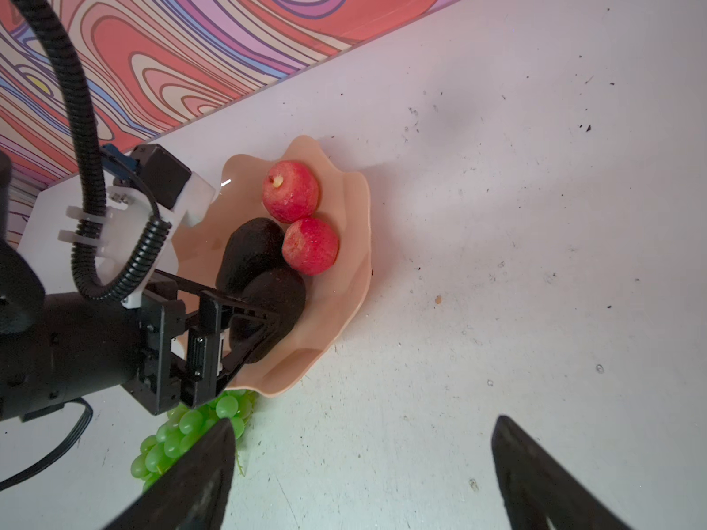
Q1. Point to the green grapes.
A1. column 181, row 436

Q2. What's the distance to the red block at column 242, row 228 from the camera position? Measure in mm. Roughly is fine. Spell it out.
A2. Not visible

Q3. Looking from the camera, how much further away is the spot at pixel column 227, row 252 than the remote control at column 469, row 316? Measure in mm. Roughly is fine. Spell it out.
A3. Not in this picture

